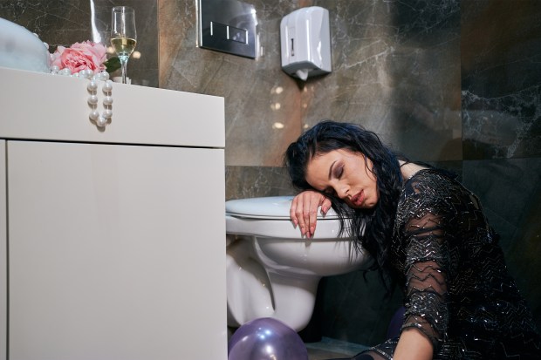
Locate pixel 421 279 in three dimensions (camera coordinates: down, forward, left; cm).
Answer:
(18, 91, -27)

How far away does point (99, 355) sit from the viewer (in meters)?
0.97

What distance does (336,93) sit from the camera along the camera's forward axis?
2.01 metres

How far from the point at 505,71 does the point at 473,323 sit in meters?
0.86

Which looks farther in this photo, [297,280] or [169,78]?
[169,78]

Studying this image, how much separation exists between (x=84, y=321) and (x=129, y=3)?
1071mm

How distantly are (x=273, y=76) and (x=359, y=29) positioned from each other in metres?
0.38

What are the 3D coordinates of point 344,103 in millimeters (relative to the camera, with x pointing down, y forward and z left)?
(-304, 1982, -292)

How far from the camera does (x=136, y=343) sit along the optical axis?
3.34 ft

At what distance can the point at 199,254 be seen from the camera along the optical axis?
112 cm

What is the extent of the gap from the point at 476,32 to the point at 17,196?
1430 millimetres

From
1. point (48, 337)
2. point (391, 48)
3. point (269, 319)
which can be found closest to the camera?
point (48, 337)

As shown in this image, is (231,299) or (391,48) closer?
(231,299)

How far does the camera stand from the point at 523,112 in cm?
151

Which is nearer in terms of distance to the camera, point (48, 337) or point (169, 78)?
point (48, 337)

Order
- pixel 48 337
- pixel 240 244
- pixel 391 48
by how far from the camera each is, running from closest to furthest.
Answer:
pixel 48 337 → pixel 240 244 → pixel 391 48

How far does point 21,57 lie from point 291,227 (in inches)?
26.8

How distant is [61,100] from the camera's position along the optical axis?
917 mm

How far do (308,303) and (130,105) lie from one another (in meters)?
0.76

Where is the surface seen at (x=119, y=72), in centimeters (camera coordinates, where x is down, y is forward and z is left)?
(-34, 156, 47)

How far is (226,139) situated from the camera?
1821 mm

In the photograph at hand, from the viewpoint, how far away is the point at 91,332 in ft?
3.12

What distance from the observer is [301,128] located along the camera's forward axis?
2.15 meters
